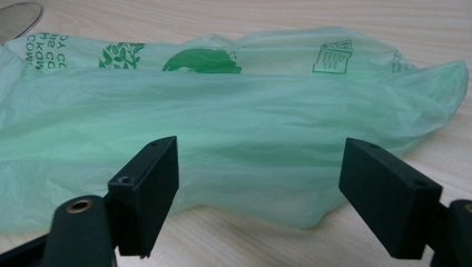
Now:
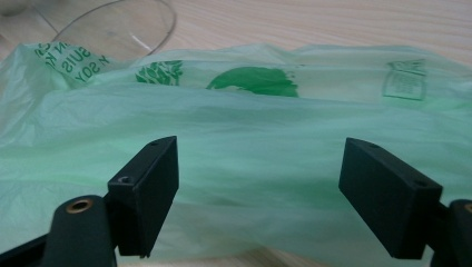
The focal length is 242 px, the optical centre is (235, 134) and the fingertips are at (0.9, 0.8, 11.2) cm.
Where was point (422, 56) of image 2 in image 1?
[351, 36]
